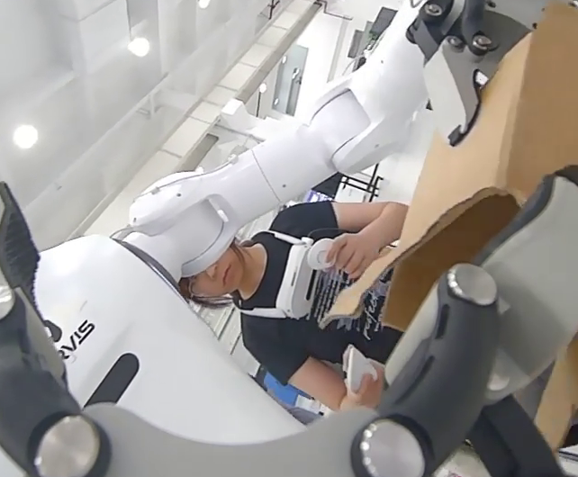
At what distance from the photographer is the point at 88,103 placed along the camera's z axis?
4432 millimetres

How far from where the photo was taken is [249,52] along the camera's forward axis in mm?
6450

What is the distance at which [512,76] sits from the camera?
16.5 cm

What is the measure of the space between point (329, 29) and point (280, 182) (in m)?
6.566

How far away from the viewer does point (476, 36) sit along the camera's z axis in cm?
19.9

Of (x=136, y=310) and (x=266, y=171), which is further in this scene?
(x=266, y=171)

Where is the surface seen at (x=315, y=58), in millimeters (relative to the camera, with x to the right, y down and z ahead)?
(378, -2774, 6406)

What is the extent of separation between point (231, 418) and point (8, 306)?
1.370 ft

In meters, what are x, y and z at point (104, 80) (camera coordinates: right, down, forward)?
(-2.130, -1.768, 4.499)

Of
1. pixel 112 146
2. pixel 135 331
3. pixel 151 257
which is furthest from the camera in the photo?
pixel 112 146

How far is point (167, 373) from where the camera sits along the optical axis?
445 millimetres

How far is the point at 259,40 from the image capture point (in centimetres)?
649.4

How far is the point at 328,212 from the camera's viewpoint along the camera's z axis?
1021 millimetres

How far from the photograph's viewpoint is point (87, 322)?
0.413 metres

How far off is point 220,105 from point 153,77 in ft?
3.973

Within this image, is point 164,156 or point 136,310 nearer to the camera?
point 136,310

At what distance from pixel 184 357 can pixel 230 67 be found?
21.719 ft

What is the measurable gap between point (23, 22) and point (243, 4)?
3489 millimetres

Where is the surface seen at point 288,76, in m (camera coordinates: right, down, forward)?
(-0.051, -2.549, 6.528)

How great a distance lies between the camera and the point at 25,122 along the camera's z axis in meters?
4.000

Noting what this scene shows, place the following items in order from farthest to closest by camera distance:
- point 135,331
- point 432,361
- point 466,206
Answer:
point 135,331
point 466,206
point 432,361

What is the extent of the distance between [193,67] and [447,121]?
6.170 metres

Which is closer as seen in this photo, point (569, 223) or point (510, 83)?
point (569, 223)
